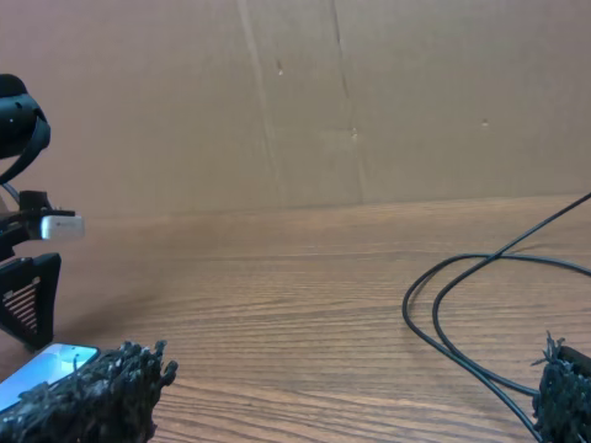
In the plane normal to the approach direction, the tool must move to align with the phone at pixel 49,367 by 31 cm to the left and 23 cm down.
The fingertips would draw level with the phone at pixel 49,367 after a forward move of 23 cm.
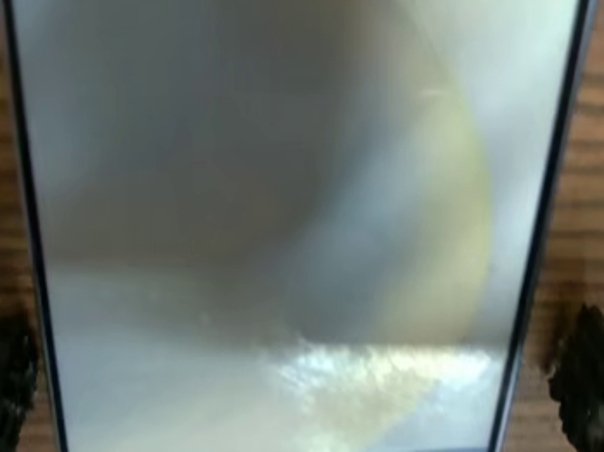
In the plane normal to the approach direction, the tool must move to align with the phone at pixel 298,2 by 0 cm to the left and 6 cm up.
